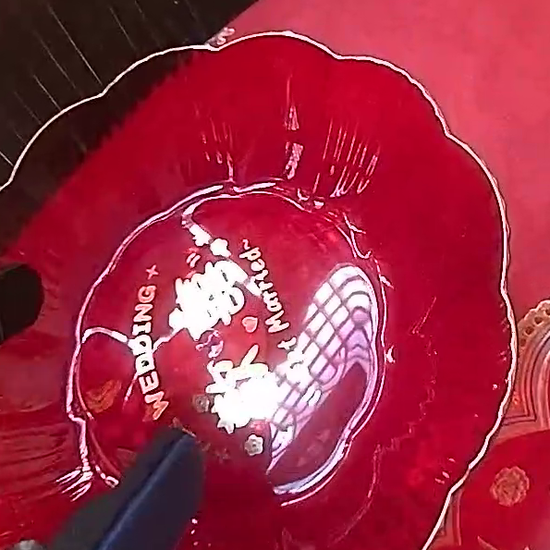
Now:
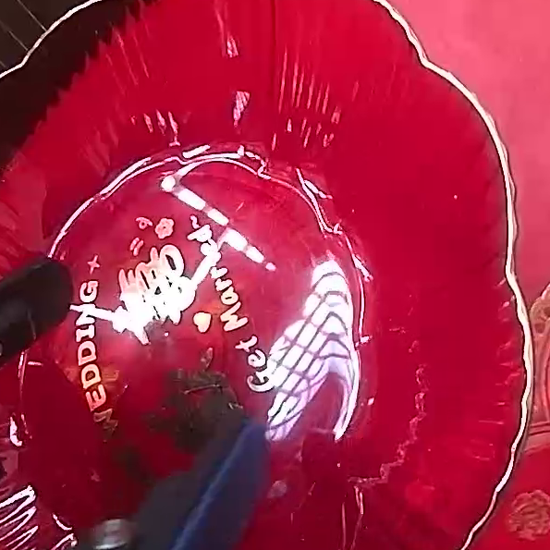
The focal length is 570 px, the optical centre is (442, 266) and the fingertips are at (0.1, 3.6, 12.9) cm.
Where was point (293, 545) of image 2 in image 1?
[316, 502]
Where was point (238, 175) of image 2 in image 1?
[285, 207]
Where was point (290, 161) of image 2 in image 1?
[331, 200]
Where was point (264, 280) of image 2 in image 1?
[304, 293]
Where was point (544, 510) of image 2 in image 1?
[521, 483]
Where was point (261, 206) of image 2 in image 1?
[303, 234]
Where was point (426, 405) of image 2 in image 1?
[435, 391]
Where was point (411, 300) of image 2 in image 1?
[423, 313]
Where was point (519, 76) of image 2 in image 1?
[518, 138]
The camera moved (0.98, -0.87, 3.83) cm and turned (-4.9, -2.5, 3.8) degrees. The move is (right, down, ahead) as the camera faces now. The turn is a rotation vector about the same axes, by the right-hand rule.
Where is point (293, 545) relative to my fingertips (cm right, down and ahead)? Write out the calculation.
Match in image 1: (316, 502)
Lens distortion: too large to triangulate
Depth ≈ 12.4 cm
Right of the camera ≈ -3.6 cm
Down from the camera ≈ 6.8 cm
From the fingertips = (right, down, depth) - fingertips = (-3.6, 6.8, 12.4) - (0.1, 3.6, 12.9) = (-3.7, 3.2, -0.5) cm
Would the fingertips close on that exact spot? no
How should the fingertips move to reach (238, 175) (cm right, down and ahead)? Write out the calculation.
Match in image 1: (285, 207)
Lens distortion: significant, but it mostly cancels in the depth
Without the rotation = (285, 207) rotated by (4.9, 2.5, -3.8) degrees = (305, 168)
Parallax in x = 305 - 238 = 67 px
Pixels from centre = 305 - 442 = -137 px
Depth = (focal length * move right - pixels from centre * move ahead) / parallax = (570 * 0.98 - (-137) * 3.83) / 67 = (558.6 - (-524.71)) / 67 = 1083.31 / 67 = 16.2 cm
Right of the camera ≈ -6.1 cm
Down from the camera ≈ -2.7 cm
From the fingertips = (right, down, depth) - fingertips = (-6.1, -2.7, 16.2) - (0.1, 3.6, 12.9) = (-6.2, -6.3, 3.3) cm
Would the fingertips close on that exact spot? no
